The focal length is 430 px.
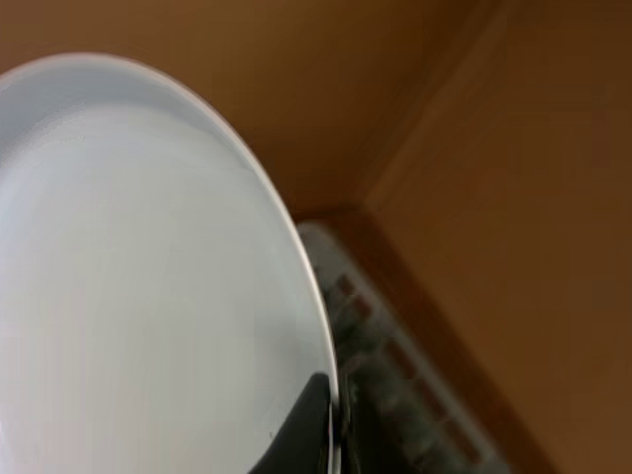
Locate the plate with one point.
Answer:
(115,290)

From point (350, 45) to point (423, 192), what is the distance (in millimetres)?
275

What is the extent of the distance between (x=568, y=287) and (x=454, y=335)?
7.50 inches

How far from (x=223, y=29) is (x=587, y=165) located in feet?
1.350

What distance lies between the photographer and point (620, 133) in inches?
17.25

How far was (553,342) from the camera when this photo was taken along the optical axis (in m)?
0.538

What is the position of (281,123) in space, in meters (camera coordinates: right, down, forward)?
(-0.038, -0.127, 0.479)

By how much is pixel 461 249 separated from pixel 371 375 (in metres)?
0.232

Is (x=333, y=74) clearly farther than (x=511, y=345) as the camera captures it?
No

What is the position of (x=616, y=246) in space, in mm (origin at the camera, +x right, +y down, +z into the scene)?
(339, 11, 462)

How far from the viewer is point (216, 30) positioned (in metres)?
0.347

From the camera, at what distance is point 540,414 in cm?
57.1

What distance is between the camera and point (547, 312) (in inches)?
21.21

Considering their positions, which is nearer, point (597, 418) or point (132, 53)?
point (132, 53)

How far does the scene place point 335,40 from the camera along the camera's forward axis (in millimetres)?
422

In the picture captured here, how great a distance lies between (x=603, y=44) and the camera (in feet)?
1.420

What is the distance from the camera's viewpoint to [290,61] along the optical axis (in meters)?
0.414

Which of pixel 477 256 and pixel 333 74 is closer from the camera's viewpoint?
pixel 333 74
